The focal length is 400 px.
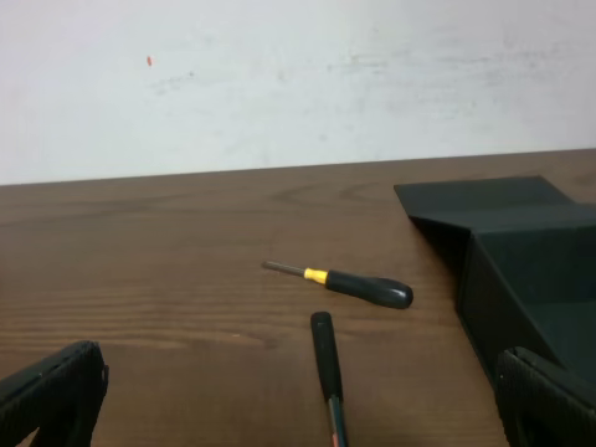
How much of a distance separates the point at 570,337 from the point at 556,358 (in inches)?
5.28

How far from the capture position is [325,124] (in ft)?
1.930

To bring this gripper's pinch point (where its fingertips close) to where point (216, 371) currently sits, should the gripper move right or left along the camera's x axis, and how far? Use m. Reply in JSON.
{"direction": "left", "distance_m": 0.061}

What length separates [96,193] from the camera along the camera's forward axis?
1.931 ft

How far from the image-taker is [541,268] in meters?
0.317

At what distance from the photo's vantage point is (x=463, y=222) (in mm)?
339

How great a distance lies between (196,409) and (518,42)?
57.7cm

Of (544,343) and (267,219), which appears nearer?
(544,343)

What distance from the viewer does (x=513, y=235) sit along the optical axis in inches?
11.86

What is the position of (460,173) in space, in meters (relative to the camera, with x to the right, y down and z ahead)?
(0.227, -0.070, 0.561)

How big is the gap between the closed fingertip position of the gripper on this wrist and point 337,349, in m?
0.227

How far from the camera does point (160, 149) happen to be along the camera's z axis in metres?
0.608

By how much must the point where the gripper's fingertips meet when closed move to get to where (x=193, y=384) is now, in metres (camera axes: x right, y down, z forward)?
(-0.077, 0.083, 0.198)

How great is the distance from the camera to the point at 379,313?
1.121 ft

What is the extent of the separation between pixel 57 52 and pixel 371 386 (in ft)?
1.857

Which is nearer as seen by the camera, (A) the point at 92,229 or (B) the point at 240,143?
(A) the point at 92,229

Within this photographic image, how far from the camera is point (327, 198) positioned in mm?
527

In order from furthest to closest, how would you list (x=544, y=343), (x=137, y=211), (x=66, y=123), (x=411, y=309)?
1. (x=66, y=123)
2. (x=137, y=211)
3. (x=411, y=309)
4. (x=544, y=343)

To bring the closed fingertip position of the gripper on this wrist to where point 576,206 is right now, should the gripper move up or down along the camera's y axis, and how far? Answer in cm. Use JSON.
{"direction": "up", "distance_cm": 5.1}

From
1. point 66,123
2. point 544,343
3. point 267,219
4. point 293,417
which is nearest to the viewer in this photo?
point 544,343

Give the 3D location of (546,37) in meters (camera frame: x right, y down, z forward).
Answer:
(0.331, -0.247, 0.528)

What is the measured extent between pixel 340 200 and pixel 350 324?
0.711 feet

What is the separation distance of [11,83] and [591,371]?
0.727 meters

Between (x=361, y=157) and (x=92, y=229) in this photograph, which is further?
(x=361, y=157)

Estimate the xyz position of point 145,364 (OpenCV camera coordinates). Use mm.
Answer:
(-118, 109, 312)

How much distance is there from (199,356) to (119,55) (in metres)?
0.429

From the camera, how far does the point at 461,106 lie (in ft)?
1.886
